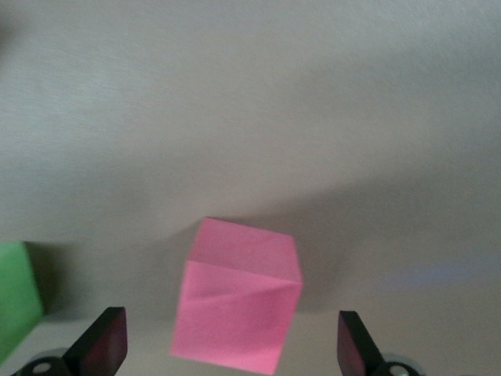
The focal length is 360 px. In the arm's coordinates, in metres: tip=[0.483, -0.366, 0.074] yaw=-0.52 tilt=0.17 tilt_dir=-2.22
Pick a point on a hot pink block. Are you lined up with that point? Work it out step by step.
Hot pink block: at (237, 297)
Spot straight below the gripper: (236, 302)
Gap right in the image ≈ 0.002 m
Gap up in the image ≈ 0.003 m
Image right, in the arm's axes = (cos(yaw), sin(yaw)) = (cos(-0.52), sin(-0.52)) = (0.868, -0.497)
Image up, in the arm's axes = (-sin(yaw), cos(yaw)) = (0.497, 0.868)
Move = gap right × image right + gap up × image up = 0.002 × (0.868, -0.497) + 0.003 × (0.497, 0.868) = (0.003, 0.002) m
Target = tip + move = (0.483, -0.366) + (0.003, 0.002) = (0.486, -0.364) m
Distance to move = √(0.003² + 0.002²) = 0.004 m
Lined up (within 0.02 m)? 0.004 < 0.02, so yes
